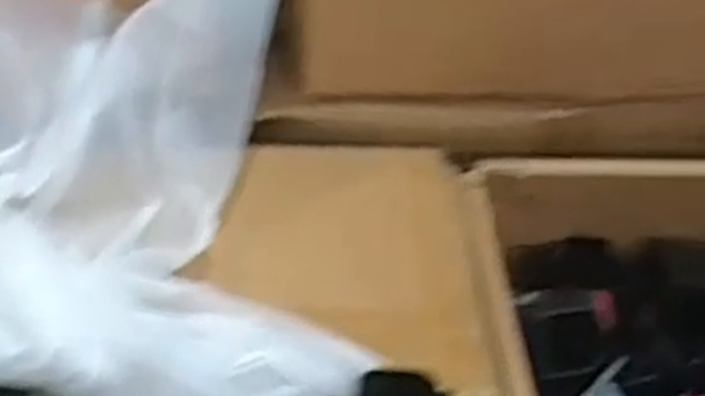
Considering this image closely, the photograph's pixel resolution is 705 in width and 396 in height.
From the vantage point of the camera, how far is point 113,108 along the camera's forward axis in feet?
2.634

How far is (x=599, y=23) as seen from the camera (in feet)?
2.874

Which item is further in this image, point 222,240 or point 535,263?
point 535,263

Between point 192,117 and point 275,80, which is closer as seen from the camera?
point 192,117

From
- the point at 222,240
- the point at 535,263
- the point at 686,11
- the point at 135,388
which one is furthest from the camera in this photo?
the point at 535,263

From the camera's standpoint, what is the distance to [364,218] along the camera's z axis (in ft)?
2.761

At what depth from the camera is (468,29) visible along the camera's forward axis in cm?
89.4

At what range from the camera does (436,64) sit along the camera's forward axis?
912mm

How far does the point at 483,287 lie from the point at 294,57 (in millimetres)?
250

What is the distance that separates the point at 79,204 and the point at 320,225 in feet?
0.601

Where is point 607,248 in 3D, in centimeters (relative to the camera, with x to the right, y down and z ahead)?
(22.3, 4.4, 96.5)

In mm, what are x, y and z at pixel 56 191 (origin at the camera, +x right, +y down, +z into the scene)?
(-222, -5, 795)

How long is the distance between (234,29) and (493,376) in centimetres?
31.3

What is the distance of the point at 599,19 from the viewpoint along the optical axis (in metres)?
0.874

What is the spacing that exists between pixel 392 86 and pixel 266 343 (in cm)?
33.3

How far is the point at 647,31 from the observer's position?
883mm

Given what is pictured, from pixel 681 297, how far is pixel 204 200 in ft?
1.407

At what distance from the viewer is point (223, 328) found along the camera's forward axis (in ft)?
2.134

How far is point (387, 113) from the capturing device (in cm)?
93.0

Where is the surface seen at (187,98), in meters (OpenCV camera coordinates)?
(-0.124, -0.074, 0.798)

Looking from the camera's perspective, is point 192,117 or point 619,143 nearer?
point 192,117

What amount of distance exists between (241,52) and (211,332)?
24.3 centimetres

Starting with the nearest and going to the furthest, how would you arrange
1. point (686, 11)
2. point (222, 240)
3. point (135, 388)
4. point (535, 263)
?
point (135, 388), point (222, 240), point (686, 11), point (535, 263)
